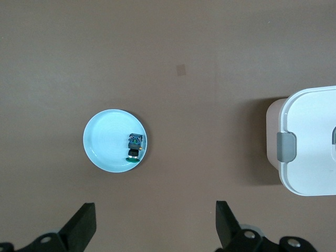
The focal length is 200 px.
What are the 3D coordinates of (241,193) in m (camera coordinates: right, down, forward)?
(0.213, 0.194, 0.604)

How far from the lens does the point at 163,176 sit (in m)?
0.61

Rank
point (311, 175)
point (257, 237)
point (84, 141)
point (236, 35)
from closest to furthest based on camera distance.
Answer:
1. point (257, 237)
2. point (311, 175)
3. point (236, 35)
4. point (84, 141)

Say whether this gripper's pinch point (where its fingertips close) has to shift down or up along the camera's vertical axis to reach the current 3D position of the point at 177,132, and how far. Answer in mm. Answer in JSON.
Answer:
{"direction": "up", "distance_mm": 50}

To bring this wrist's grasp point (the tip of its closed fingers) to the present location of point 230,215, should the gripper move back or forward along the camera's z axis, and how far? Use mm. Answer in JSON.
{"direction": "back", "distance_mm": 39}

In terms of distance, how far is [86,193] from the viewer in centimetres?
62.2

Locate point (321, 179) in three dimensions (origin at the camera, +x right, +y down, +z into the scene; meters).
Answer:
(0.327, 0.111, 0.435)

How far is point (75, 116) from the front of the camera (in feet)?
1.94

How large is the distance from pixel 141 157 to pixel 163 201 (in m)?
0.16

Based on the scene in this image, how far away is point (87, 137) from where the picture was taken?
23.00 inches

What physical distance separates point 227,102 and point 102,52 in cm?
37.4

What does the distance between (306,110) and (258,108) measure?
0.16 metres

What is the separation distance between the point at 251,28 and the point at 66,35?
1.666 ft

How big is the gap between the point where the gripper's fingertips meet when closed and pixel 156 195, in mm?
474

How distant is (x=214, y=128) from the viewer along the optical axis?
1.906 feet

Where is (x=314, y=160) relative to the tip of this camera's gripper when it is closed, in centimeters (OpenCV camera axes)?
(31.9, 0.7, 26.5)

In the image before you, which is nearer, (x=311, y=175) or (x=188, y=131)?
(x=311, y=175)

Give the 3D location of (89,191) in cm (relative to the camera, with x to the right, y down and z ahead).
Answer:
(-24.4, 19.3, 62.0)

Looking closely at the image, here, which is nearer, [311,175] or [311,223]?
[311,175]

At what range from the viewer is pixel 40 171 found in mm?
617

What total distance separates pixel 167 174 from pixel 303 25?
0.55 metres

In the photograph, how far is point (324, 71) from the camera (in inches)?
21.62

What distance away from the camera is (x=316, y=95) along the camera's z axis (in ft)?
1.35

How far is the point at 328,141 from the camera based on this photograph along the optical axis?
42.3 centimetres

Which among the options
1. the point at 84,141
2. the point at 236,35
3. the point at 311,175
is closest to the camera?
the point at 311,175

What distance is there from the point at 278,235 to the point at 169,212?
13.51 inches
